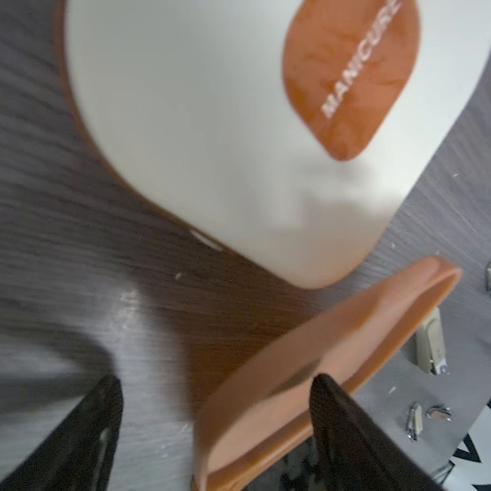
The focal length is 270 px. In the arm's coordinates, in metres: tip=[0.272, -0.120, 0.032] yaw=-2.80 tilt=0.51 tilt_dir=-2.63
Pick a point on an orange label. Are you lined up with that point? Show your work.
Orange label: pixel (352, 41)
Where the gripper would land: (187, 353)
Offset right in the picture ≈ 0.031 m
Offset up in the picture ≈ 0.097 m
Picture right, in the arm's axes = (cos(yaw), sin(yaw)) = (cos(-2.80), sin(-2.80)) = (-0.942, -0.335)
Picture up, in the arm's axes = (-sin(yaw), cos(yaw)) = (0.335, -0.942)
Move = offset right × picture right + offset up × picture up = 0.031 × (-0.942, -0.335) + 0.097 × (0.335, -0.942) = (0.003, -0.102) m
Target = tip + move = (0.272, -0.120) + (0.003, -0.102) = (0.275, -0.222) m
Length of the move = √(0.003² + (-0.102)²) = 0.102 m
Lined up (within 0.02 m)? 0.102 ≥ 0.02, so no
